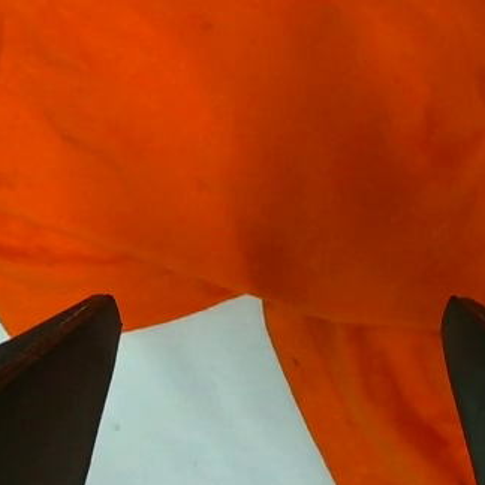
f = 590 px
Prompt: Side offset from my fingertips to the orange fabric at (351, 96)? Give it in cm. Return JSON. Positive means right.
Response: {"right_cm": 2.4}

Prompt: would 9.8 centimeters of forward travel leave the gripper short of the orange fabric
Return JSON.
Response: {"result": false}

